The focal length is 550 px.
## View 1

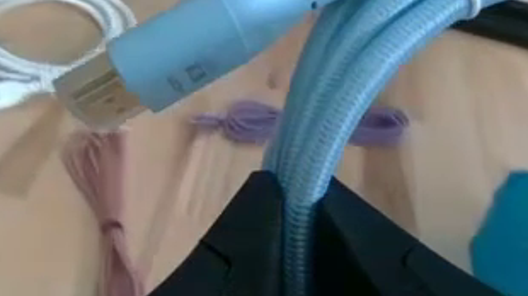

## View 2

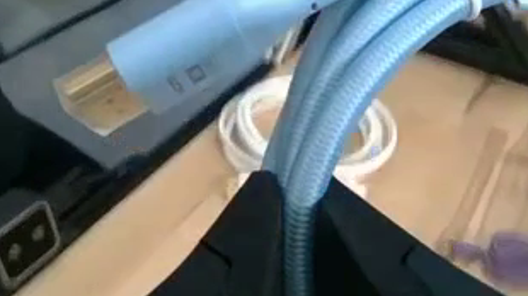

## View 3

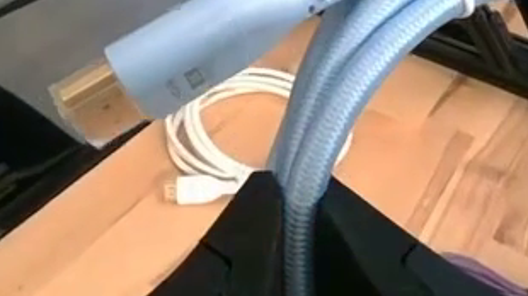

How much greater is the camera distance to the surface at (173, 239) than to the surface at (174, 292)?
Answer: about 32.4 cm
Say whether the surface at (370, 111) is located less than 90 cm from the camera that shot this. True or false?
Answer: true
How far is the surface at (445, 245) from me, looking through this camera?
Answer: about 40.2 cm
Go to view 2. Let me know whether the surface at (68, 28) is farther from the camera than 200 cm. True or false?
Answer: true
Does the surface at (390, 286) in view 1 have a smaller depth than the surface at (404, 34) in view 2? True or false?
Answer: true
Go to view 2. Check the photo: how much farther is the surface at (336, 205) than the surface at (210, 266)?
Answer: about 2.0 cm
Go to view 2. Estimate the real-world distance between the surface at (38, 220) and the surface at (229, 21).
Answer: about 30.7 cm
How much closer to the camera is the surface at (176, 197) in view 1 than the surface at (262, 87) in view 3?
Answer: 11.4 cm
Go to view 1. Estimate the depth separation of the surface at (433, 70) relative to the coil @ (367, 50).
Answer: about 47.6 cm
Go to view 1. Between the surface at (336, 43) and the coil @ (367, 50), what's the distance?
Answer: about 0.5 cm
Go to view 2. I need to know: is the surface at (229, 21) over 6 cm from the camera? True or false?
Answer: true
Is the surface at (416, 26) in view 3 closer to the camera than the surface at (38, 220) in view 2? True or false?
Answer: true
